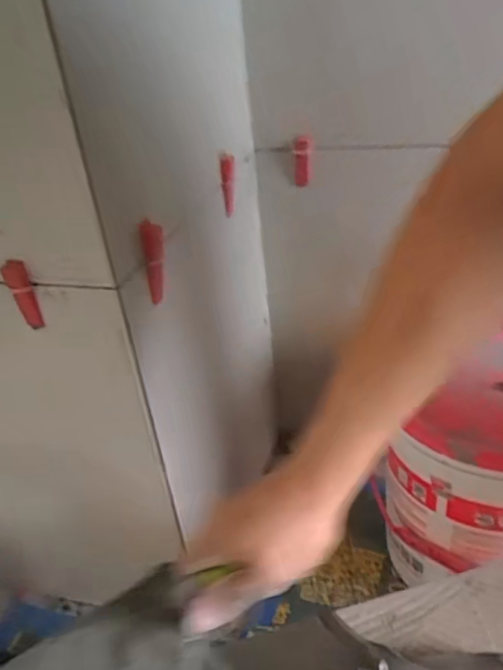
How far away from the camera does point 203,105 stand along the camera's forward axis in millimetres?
728

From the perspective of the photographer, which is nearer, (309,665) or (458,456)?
(309,665)

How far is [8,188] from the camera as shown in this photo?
61.3 centimetres

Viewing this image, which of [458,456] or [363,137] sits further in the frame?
[363,137]

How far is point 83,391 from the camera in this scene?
79.2 cm

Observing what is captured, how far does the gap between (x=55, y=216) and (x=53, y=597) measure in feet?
2.06

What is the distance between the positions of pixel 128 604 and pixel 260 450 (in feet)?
2.31

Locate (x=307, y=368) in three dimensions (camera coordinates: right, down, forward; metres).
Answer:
(0.108, 0.066, 1.142)

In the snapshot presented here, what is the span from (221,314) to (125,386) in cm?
24.2

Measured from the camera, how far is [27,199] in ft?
2.06

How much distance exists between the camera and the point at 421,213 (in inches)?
12.89

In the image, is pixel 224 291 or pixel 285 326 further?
pixel 285 326

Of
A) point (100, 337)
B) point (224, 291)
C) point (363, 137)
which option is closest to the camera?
point (100, 337)

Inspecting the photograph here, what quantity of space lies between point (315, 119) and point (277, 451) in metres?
0.64

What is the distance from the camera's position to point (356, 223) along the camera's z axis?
958 mm

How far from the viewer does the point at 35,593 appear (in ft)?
3.04

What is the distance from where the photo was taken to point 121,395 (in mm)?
804

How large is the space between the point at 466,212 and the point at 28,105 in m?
0.43

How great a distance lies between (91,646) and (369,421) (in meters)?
0.27

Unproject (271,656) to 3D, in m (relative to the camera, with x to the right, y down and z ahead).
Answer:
(0.016, 0.248, 0.440)

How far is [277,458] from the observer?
1.18m

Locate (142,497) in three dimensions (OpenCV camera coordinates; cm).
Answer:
(-15.9, 23.7, 84.8)

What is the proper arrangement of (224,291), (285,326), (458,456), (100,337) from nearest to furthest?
(458,456) < (100,337) < (224,291) < (285,326)
